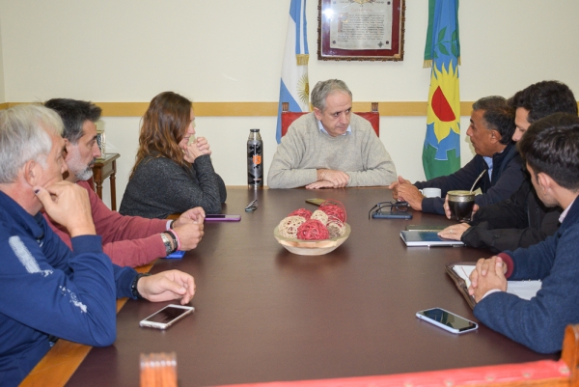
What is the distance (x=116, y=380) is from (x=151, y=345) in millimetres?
147

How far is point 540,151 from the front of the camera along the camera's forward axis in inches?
56.3

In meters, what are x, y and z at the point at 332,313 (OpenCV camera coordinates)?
(0.10, 0.28, 1.35)

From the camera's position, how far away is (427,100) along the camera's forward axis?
14.7 ft

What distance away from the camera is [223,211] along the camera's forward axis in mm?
2449

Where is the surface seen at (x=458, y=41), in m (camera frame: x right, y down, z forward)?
(1.22, -1.10, 4.23)

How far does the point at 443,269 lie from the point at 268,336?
654 mm

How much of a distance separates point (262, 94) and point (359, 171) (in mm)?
1395

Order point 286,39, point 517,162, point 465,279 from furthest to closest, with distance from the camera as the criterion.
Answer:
point 286,39 → point 517,162 → point 465,279

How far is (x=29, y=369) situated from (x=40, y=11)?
366cm

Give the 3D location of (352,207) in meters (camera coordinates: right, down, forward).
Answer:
(0.27, 0.06, 2.50)

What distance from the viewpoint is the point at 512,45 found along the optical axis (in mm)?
4453

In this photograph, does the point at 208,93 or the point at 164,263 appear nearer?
the point at 164,263

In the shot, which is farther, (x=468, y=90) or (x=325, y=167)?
(x=468, y=90)

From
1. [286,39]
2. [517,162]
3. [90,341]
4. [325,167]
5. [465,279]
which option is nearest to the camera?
[90,341]

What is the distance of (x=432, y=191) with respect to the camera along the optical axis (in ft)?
8.30

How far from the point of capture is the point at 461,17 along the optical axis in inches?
173

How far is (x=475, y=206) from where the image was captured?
2234mm

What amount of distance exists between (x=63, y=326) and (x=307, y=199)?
1.58 meters

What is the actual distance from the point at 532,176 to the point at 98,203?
4.91ft

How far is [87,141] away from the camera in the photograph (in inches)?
81.0

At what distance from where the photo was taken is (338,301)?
1.42 metres
